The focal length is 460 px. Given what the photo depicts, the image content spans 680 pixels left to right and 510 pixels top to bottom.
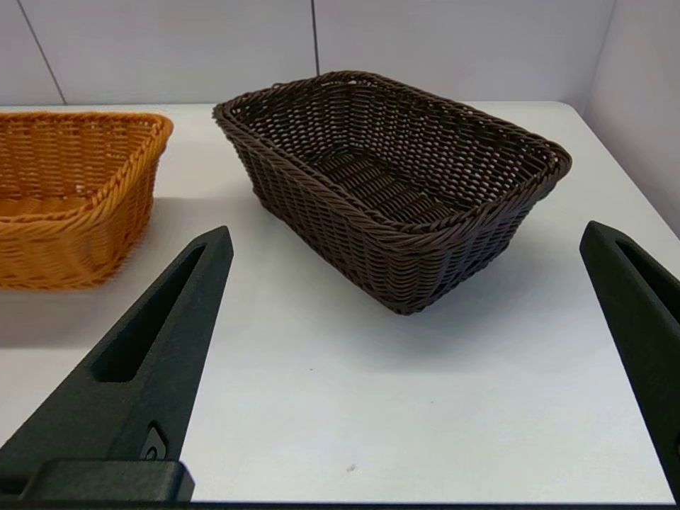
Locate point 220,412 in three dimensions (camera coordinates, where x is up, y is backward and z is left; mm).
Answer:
(-101, -295, 76)

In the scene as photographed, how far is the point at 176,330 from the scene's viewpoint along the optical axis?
88 mm

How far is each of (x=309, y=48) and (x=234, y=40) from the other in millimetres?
102

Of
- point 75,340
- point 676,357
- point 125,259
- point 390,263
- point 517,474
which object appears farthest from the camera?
point 125,259

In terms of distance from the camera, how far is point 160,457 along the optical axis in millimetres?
80

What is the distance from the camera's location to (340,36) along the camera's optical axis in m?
0.617

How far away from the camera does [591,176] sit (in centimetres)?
48.3

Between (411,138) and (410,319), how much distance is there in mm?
210

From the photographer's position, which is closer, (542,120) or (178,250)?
(178,250)

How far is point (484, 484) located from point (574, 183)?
0.348 metres

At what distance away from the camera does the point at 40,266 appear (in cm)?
34.2

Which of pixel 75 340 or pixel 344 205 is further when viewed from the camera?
pixel 75 340

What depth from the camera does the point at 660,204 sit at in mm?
464

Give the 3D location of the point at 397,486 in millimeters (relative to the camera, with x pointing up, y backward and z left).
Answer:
(-128, -250, -32)

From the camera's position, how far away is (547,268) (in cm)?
37.7

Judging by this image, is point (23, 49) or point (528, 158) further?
point (23, 49)

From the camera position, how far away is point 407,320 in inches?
13.52

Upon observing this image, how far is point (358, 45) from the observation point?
622 millimetres

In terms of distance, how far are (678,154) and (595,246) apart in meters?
0.437

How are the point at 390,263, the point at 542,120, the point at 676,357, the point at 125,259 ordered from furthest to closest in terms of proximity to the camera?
the point at 542,120
the point at 125,259
the point at 390,263
the point at 676,357

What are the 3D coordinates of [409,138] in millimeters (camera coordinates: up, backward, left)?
(120, -470, -73)

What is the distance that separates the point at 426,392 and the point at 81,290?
0.295 metres

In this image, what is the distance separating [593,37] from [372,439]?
59.8 cm
